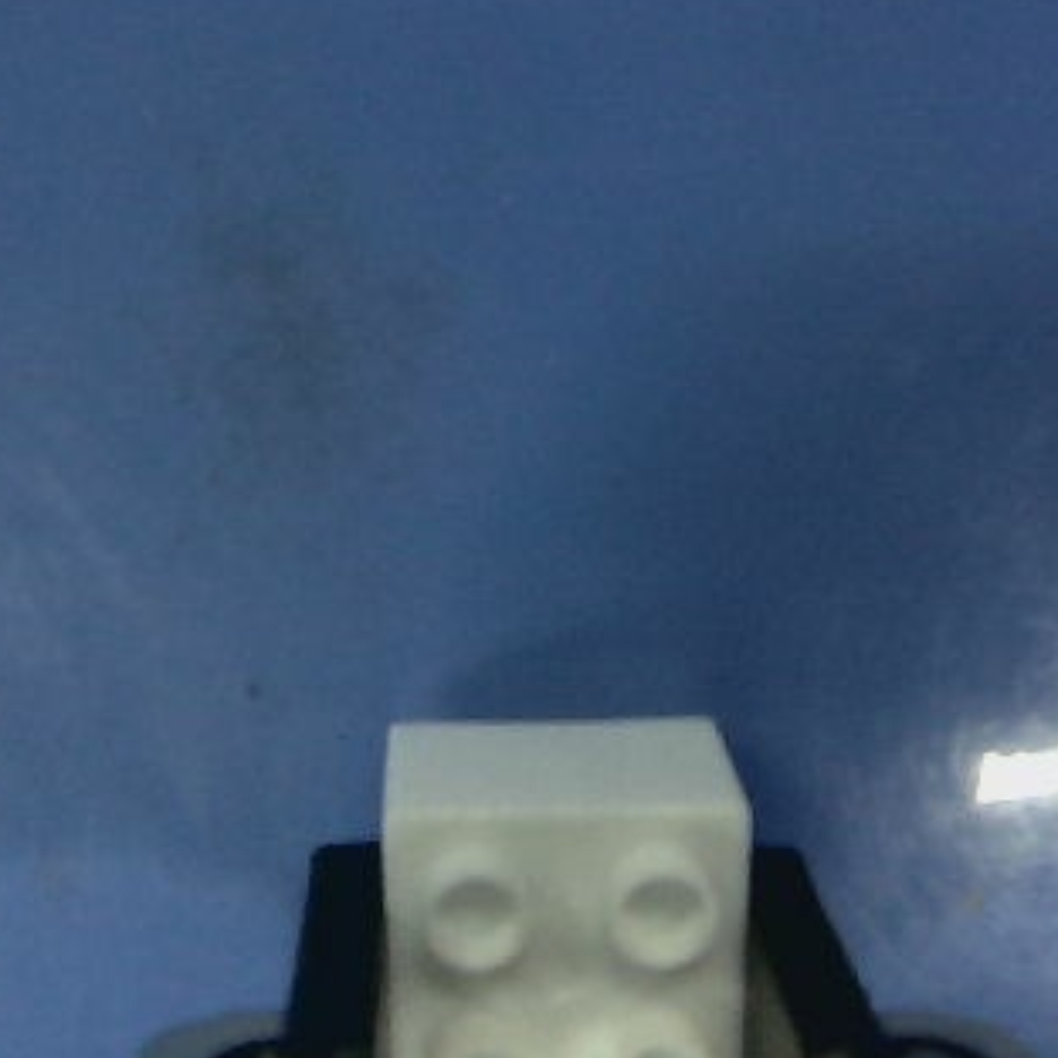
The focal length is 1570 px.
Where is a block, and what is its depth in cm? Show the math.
Position in the image: (564, 859)
Edge pixels: (388, 929), (744, 929)
Span in pixels = 744 - 388 = 356 px
Physical span: about 3.2 cm
Depth = focal length * physical span / span in pixels = 1570 * 3.2 / 356 = 14.1 cm
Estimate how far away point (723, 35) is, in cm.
15.3
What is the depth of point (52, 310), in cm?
15.7
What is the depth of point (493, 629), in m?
0.159
